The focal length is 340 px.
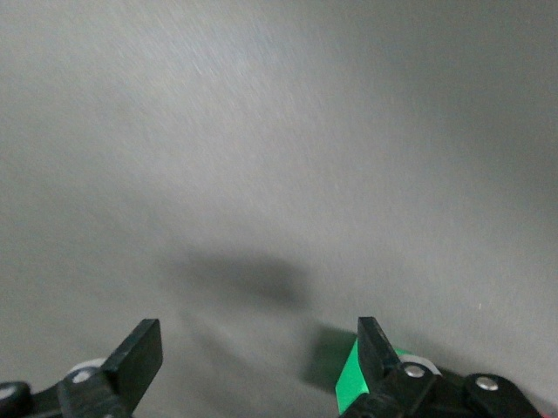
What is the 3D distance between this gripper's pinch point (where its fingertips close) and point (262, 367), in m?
0.037

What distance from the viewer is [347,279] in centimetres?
18.7

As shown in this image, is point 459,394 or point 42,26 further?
point 42,26

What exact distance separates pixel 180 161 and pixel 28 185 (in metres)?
0.084

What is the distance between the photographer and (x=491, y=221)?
186mm

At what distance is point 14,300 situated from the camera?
0.185 metres

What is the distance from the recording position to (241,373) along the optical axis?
0.625ft

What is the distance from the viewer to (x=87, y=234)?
7.22 inches

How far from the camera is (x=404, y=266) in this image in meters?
0.187

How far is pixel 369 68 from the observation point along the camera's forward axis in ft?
0.588

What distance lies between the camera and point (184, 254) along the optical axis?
185 millimetres

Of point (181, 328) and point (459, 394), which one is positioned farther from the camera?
point (181, 328)

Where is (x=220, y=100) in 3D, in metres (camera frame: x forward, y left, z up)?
(0.179, 0.033, 0.060)

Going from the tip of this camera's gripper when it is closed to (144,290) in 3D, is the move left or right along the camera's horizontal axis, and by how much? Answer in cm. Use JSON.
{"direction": "left", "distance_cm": 6.6}

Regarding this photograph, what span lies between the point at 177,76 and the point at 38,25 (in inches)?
2.98

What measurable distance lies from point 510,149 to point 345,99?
0.095m

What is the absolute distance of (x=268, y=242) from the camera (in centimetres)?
18.5

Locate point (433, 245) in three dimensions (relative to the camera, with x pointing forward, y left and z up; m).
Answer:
(0.186, -0.084, -0.018)

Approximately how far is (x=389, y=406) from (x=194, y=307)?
0.421 ft

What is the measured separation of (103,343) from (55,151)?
0.109 metres

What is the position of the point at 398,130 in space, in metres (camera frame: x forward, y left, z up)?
(0.182, -0.063, 0.045)

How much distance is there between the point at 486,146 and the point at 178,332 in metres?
0.199

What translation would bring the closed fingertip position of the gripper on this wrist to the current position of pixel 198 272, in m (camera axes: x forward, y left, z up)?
(0.022, 0.036, 0.029)

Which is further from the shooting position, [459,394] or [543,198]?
[543,198]

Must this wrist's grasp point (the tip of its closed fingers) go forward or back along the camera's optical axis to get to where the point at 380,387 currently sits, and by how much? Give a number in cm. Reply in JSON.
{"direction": "back", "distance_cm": 6.5}
